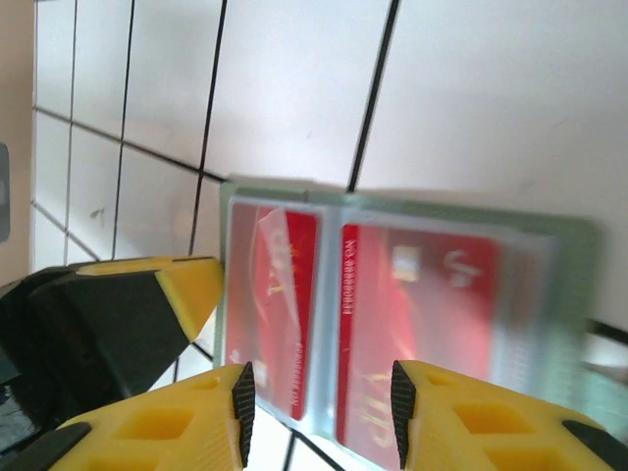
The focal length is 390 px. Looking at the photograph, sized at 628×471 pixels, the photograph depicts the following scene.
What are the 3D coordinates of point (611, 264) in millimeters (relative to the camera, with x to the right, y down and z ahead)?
(78, 6, 100)

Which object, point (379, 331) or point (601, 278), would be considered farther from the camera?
point (379, 331)

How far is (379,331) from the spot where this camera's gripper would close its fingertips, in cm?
4.5

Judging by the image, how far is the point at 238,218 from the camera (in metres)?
0.179

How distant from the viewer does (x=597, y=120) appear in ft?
0.328

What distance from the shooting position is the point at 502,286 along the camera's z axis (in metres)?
0.113

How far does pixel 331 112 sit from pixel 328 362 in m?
0.098

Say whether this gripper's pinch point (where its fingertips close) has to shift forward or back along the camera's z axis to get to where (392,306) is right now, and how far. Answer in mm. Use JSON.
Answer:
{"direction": "forward", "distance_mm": 36}

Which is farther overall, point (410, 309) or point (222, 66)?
point (222, 66)

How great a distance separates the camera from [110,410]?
0.068 metres

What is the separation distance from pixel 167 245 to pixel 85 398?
107 millimetres

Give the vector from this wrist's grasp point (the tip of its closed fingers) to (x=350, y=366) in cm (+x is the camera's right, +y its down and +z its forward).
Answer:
(1.2, 1.2, 4.9)

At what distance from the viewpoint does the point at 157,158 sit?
9.56 inches

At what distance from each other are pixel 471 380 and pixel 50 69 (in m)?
0.432

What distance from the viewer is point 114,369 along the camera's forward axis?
154mm

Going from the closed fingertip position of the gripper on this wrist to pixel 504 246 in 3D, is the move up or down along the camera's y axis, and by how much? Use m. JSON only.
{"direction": "up", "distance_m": 0.032}

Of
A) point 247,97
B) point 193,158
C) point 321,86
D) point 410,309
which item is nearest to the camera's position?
point 410,309

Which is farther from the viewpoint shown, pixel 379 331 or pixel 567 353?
pixel 379 331

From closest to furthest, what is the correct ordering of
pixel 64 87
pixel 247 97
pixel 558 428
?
pixel 558 428
pixel 247 97
pixel 64 87

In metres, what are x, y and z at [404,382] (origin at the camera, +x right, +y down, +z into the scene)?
(0.019, 0.030, 0.080)

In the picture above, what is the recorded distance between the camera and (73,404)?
15.3 cm

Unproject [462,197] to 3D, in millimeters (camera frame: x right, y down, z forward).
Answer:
(48, -13, 124)

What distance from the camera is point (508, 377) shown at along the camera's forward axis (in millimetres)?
115

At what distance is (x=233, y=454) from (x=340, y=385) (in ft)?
0.253

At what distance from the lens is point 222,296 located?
0.646 feet

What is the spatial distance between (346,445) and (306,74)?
0.149 m

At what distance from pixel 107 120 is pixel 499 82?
273 millimetres
